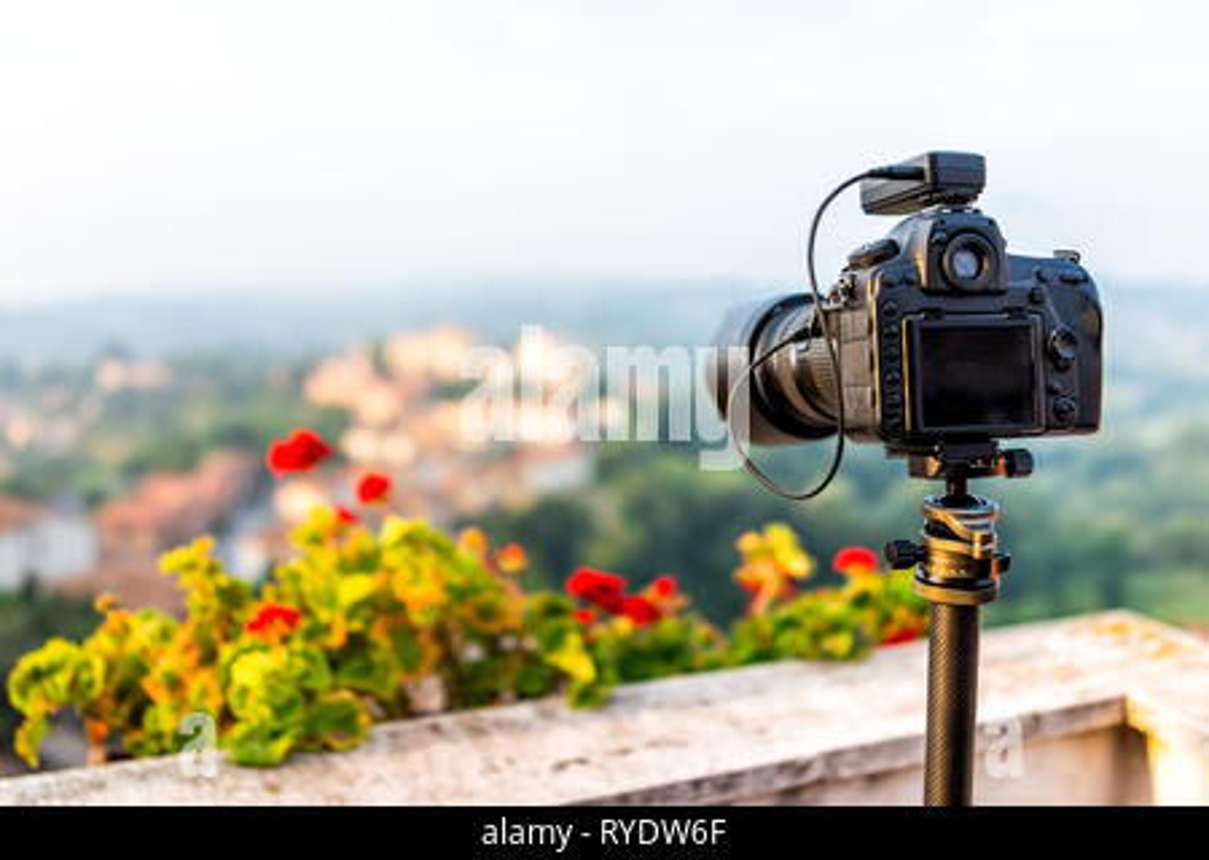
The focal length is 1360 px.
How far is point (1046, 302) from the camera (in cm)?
63.7
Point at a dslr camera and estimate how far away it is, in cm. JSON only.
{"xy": [922, 331], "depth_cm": 61.2}
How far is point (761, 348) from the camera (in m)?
0.730
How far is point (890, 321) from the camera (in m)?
0.611
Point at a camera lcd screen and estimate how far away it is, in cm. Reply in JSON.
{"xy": [973, 374], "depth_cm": 62.2}
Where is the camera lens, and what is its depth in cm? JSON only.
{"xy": [780, 377], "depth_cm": 71.3}
